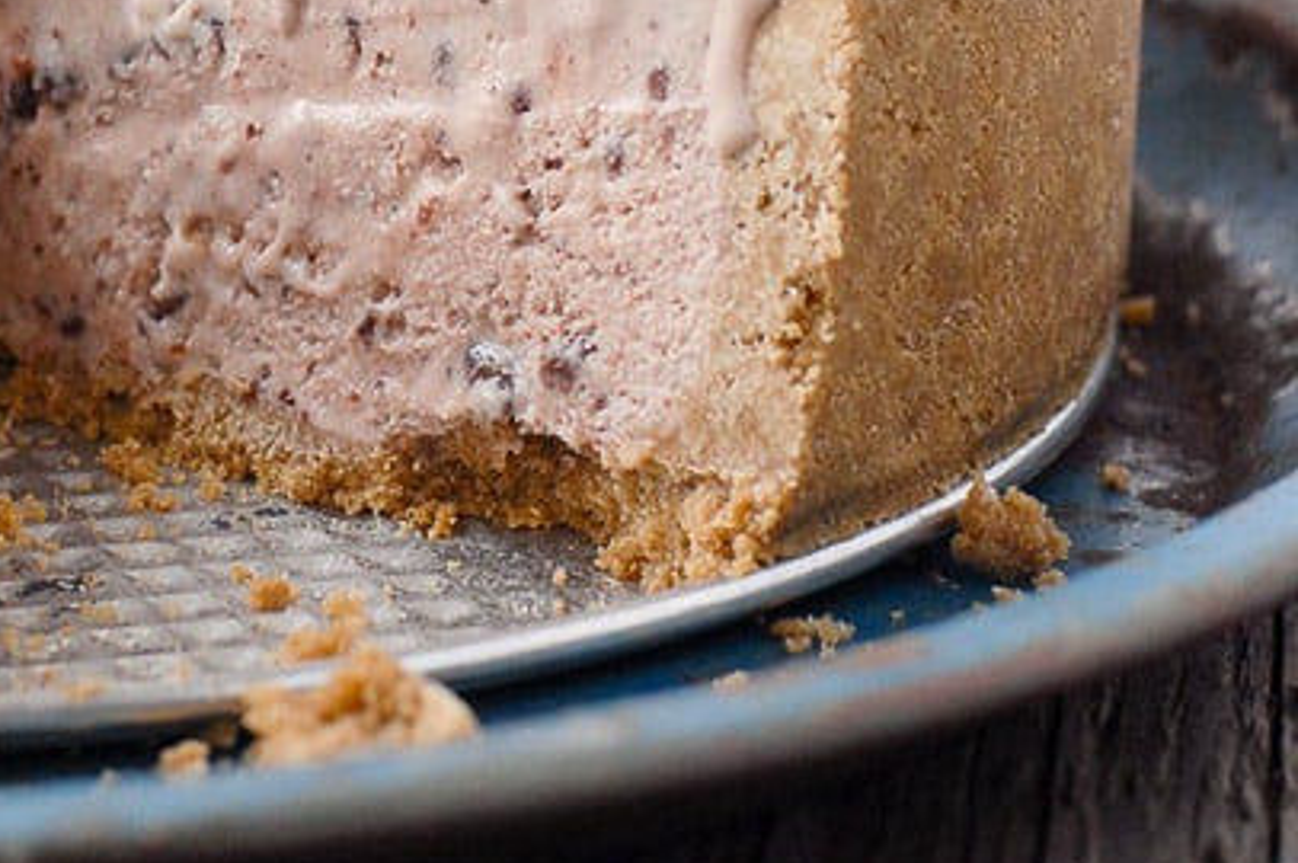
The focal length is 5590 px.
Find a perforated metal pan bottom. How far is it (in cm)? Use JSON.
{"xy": [126, 605], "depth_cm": 54.5}
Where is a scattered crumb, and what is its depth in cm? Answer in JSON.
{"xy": [353, 714], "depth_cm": 49.1}
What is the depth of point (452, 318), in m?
0.57
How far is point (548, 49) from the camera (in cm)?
55.7
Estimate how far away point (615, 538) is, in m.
0.57
